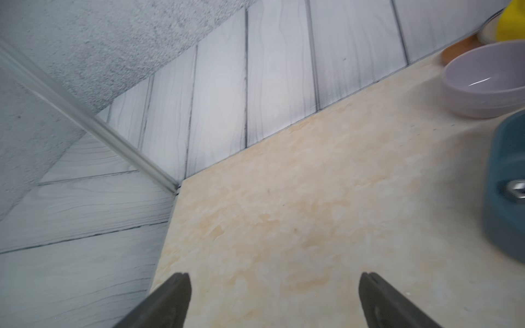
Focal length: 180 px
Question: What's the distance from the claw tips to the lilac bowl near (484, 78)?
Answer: approx. 43.0 centimeters

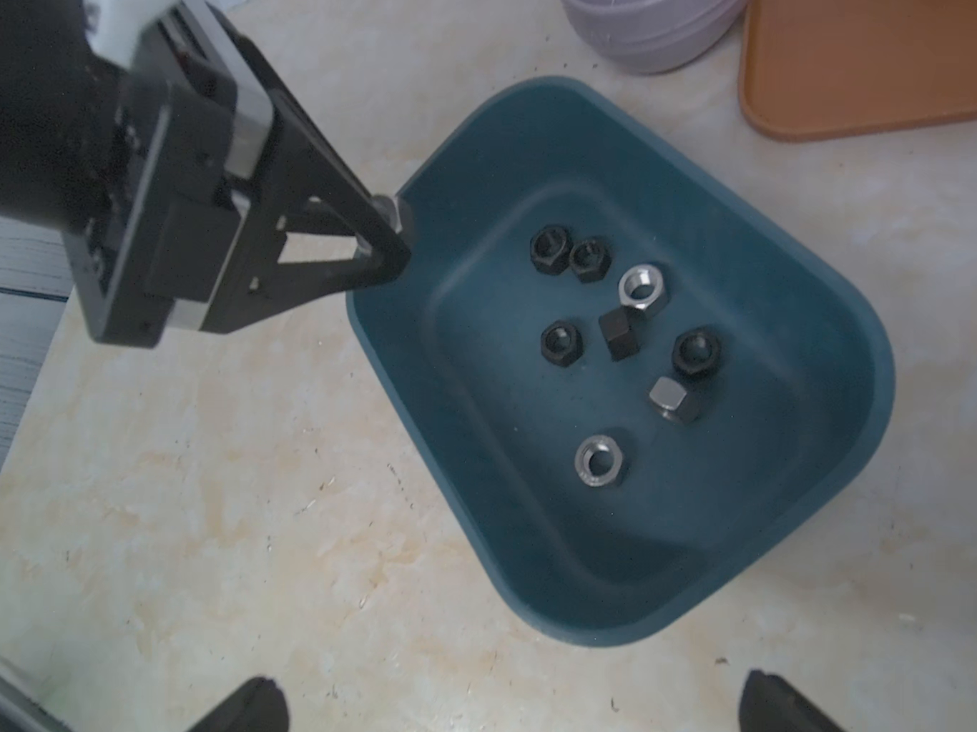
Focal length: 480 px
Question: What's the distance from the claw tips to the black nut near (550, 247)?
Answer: approx. 24.0 centimeters

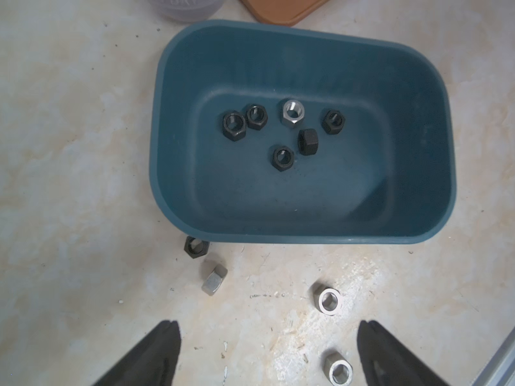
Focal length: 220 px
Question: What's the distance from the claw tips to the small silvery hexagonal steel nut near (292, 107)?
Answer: approx. 20.2 centimeters

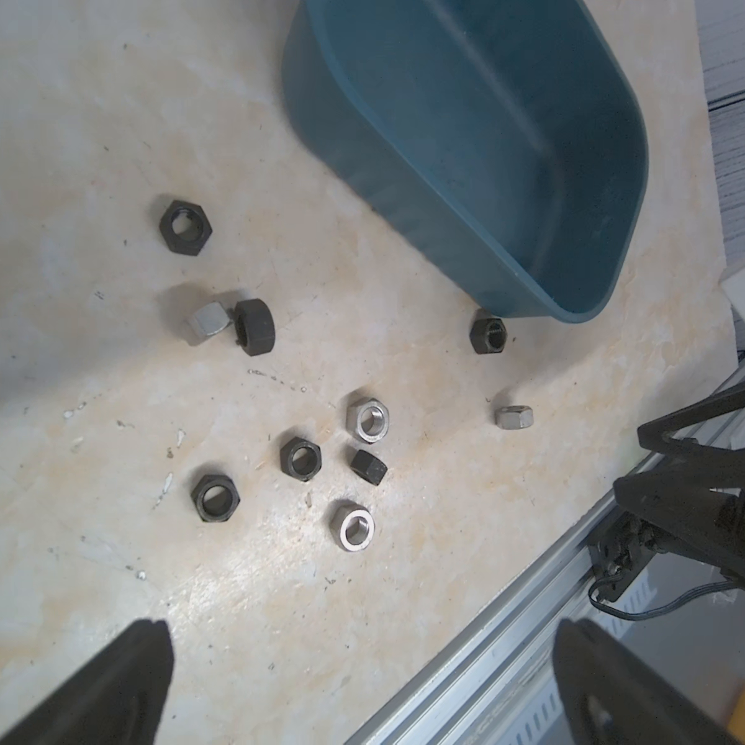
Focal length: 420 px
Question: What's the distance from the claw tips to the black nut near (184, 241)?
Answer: approx. 17.4 centimeters

